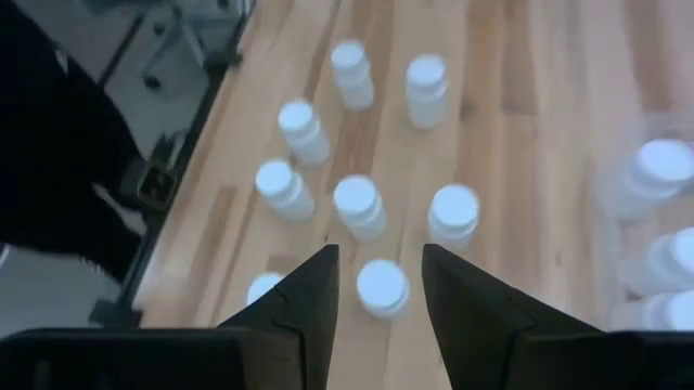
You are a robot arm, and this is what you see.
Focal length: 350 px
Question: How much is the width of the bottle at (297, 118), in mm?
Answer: 39mm

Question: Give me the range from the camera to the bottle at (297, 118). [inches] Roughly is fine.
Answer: 14in

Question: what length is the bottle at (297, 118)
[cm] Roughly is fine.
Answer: 8cm

